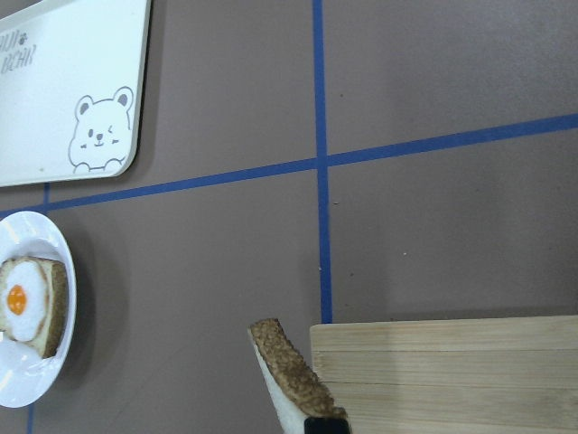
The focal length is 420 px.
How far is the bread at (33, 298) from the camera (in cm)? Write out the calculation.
True size ≈ 10.6 cm
Opposite edges: (33, 257), (33, 348)
Apparent size = 348 - 257 = 91 px
Depth = focal length × true size / apparent size = 420 × 10.6 / 91 = 48.9 cm
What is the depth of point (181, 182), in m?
0.442
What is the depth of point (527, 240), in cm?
28.7
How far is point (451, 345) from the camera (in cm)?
28.5
